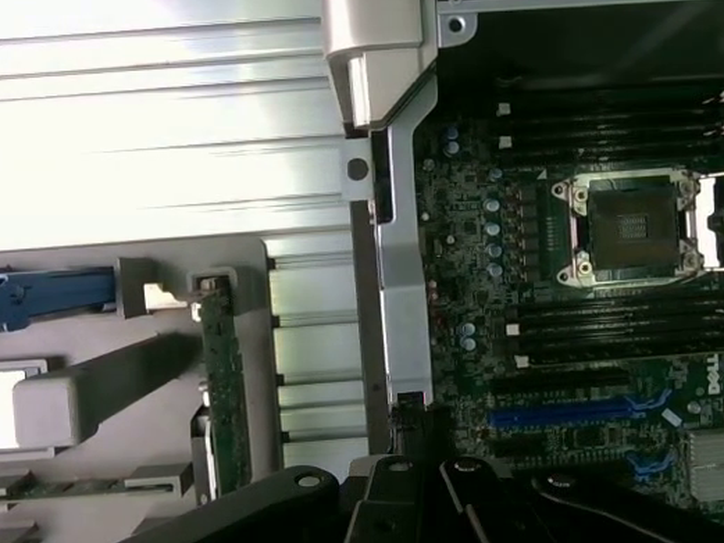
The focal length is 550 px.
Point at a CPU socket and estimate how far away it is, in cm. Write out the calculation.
Position in the image: (634, 224)
Endpoints: (570, 231), (695, 224)
Size in the image = √((695 − 570)² + (231 − 224)²) = 125 px
True size ≈ 8.1 cm
Depth = focal length × true size / size in the image = 550 × 8.1 / 125 = 35.6 cm
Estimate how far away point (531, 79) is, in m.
0.330
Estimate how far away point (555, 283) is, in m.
0.354
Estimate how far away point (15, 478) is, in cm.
35.7
